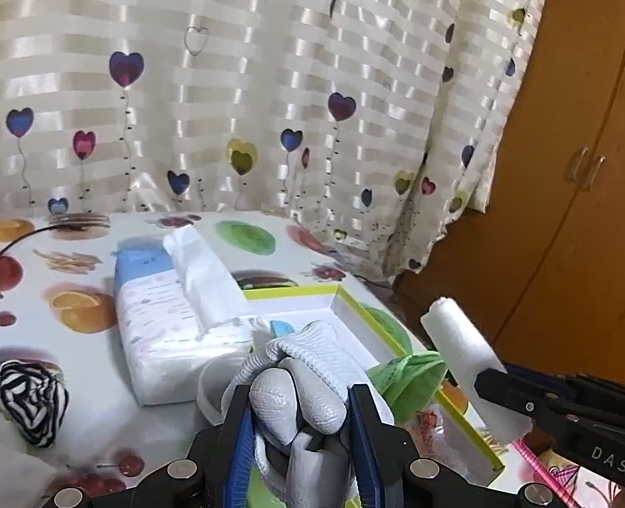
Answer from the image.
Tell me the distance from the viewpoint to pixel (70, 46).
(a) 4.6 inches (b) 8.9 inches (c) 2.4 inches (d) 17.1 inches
d

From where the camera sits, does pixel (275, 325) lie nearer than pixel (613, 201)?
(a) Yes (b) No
a

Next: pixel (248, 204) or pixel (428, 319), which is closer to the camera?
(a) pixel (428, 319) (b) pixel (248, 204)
a

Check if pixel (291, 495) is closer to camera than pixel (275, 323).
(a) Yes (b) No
a

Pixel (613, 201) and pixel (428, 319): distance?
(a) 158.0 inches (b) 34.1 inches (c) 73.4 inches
b

